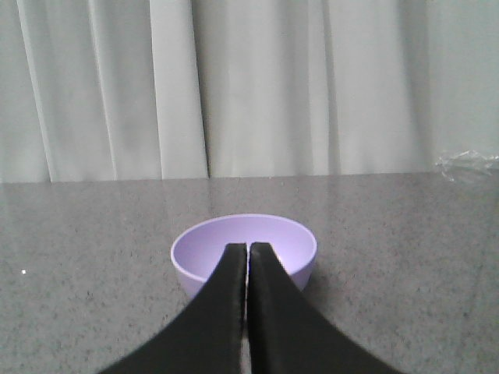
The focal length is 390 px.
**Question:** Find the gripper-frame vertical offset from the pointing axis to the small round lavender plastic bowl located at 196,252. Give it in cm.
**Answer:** The gripper's vertical error to the small round lavender plastic bowl located at 196,252, expressed in its own frame, is 14.2cm down.

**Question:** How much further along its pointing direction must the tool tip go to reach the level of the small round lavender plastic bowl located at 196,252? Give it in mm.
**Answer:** The small round lavender plastic bowl located at 196,252: 233mm.

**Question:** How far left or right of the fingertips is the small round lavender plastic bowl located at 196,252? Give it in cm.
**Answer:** Roughly 5.0cm to the left for the small round lavender plastic bowl located at 196,252.

